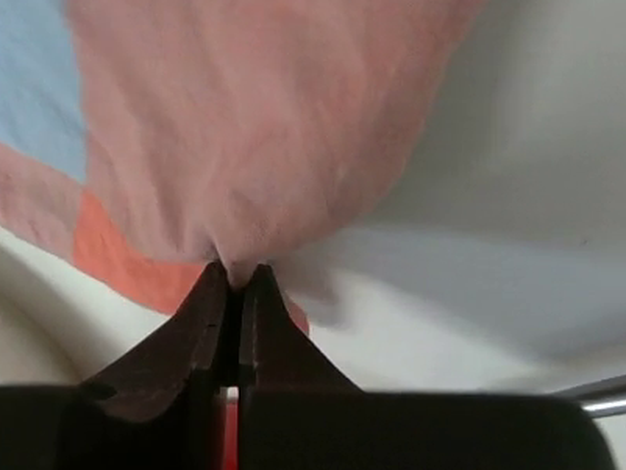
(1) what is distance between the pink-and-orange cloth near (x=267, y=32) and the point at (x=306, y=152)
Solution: Approximately 2.6 cm
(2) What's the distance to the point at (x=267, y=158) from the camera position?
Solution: Approximately 13.6 cm
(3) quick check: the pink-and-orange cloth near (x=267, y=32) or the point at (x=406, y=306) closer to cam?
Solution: The pink-and-orange cloth near (x=267, y=32)
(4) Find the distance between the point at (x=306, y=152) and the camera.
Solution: Approximately 13.1 cm
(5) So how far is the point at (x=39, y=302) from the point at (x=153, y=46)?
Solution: Approximately 17.1 cm
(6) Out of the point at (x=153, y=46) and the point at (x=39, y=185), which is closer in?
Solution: The point at (x=153, y=46)
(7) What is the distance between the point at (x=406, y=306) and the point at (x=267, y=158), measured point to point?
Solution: Approximately 5.7 cm
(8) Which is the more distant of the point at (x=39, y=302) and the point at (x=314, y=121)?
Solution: The point at (x=39, y=302)
